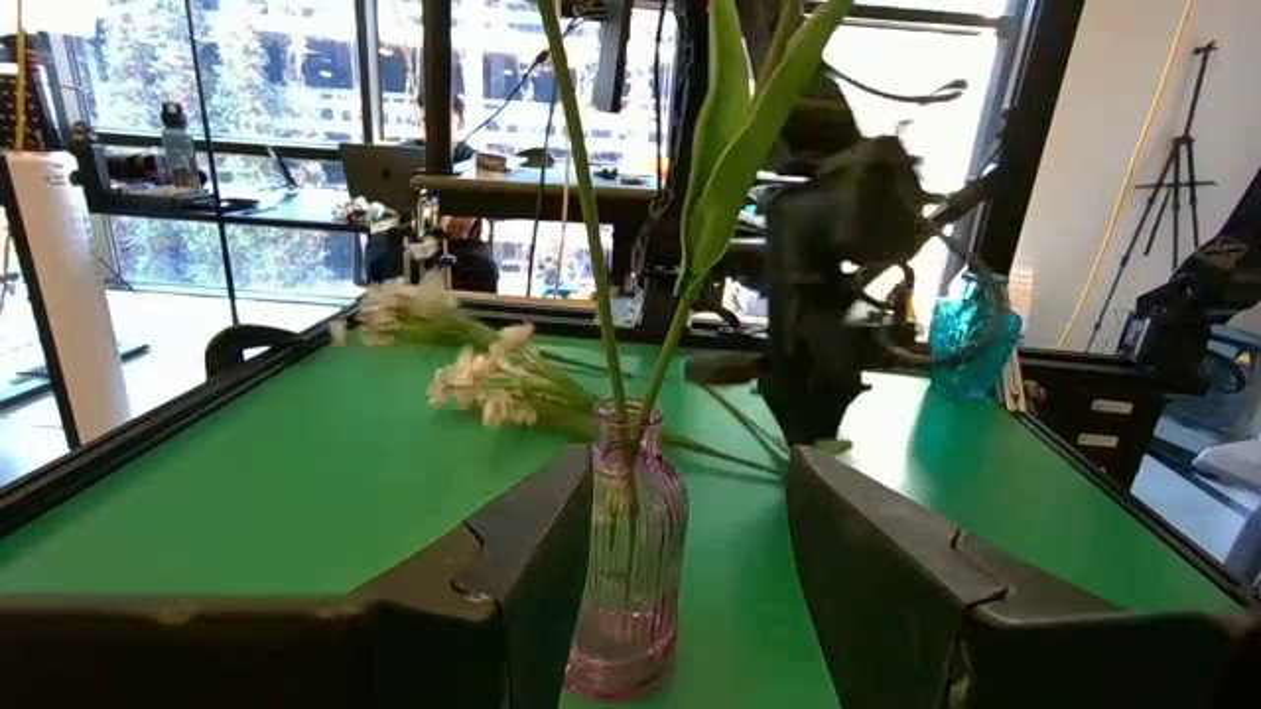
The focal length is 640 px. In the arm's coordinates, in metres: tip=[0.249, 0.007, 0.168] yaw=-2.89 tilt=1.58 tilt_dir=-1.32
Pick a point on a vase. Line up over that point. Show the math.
Vase: pixel (631, 572)
Spot straight below the gripper: below the image
Offset right in the image: about -0.004 m
Offset up in the image: about 0.113 m
Image right, in the arm's axes = (cos(yaw), sin(yaw)) = (cos(-2.89), sin(-2.89)) = (-0.969, -0.249)
Image up, in the arm's axes = (-sin(yaw), cos(yaw)) = (0.249, -0.969)
Move = offset right * image right + offset up * image up = -0.004 * (-0.969, -0.249) + 0.113 * (0.249, -0.969) = (0.032, -0.109) m
New position = tip + move = (0.249, 0.007) + (0.032, -0.109) = (0.281, -0.102) m
Length of the move = sqrt(0.032^2 + (-0.109)^2) = 0.114 m
Lined up to begin with (within 0.02 m)? 0.114 >= 0.02, so no
